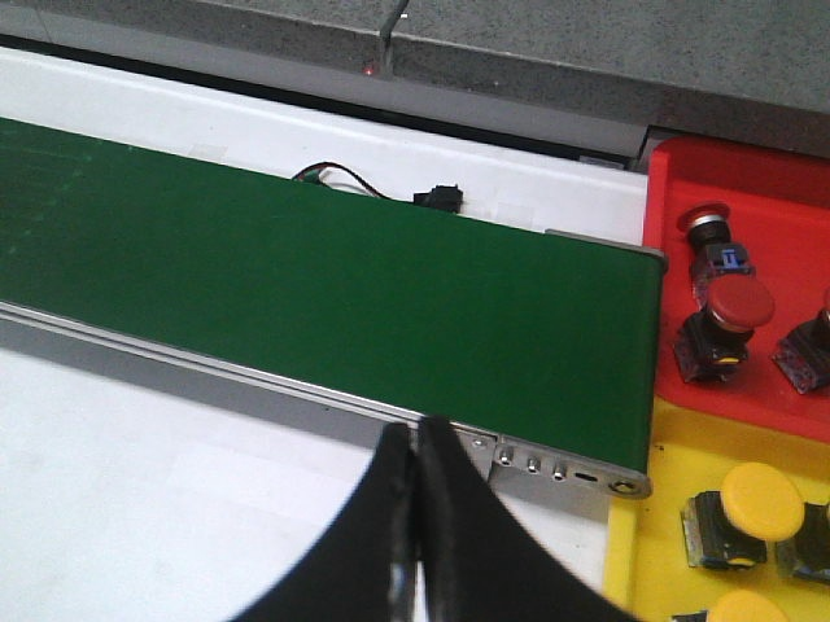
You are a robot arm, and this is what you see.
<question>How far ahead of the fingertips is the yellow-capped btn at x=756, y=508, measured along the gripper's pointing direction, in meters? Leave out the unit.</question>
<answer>0.155</answer>
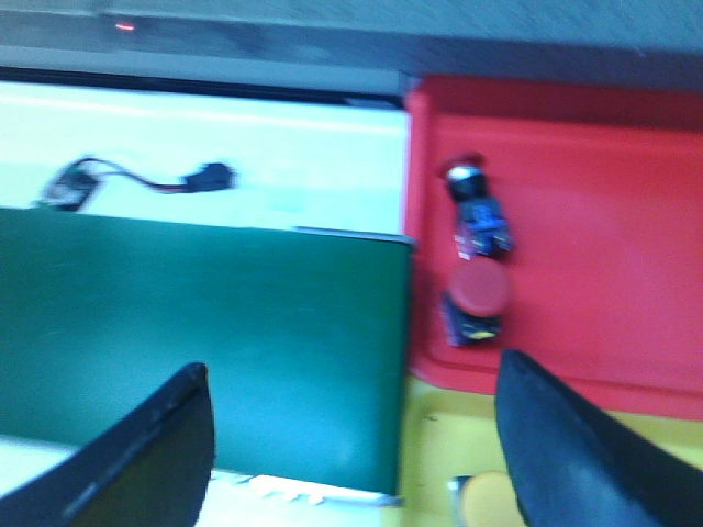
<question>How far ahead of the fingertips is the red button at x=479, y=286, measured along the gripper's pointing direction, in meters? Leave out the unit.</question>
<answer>0.198</answer>
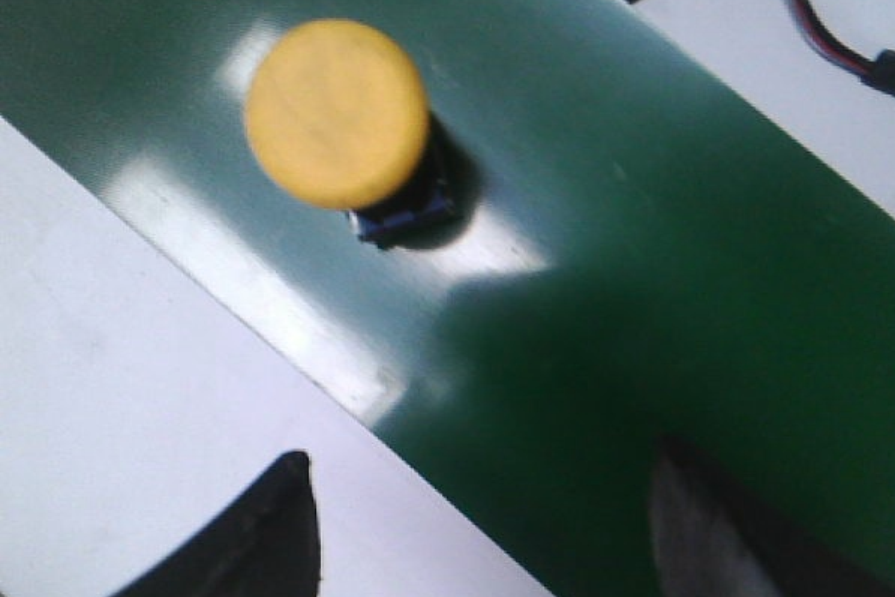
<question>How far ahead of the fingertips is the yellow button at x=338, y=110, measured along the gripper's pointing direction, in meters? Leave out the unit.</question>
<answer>0.051</answer>
